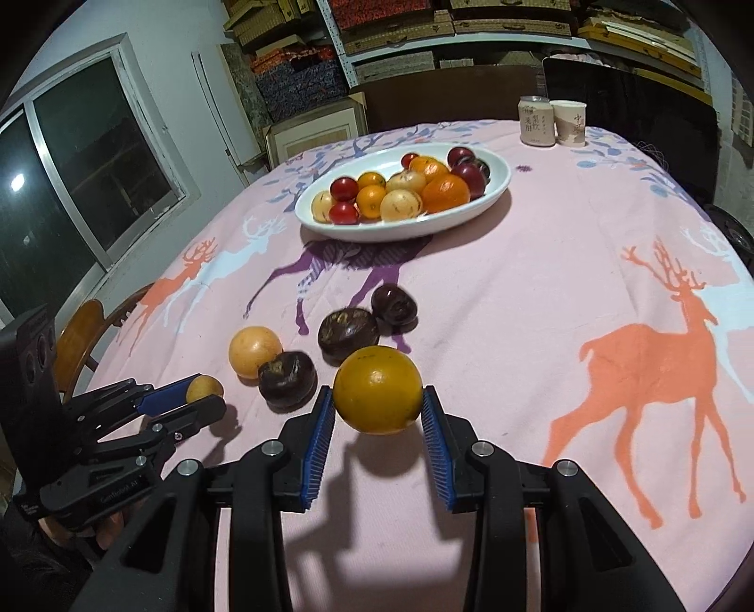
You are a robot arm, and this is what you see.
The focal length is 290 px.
1. Which direction should the paper cup located at column 569, row 113 be pushed, toward the camera or away from the camera, so it ends up the same distance from the lens as the yellow speckled fruit located at column 378, row 391?
toward the camera
2. If you reflected this image in a mirror held along its side edge, would the reflection show the yellow speckled fruit located at column 378, row 391 to the left or right of the paper cup located at column 569, row 113?
right
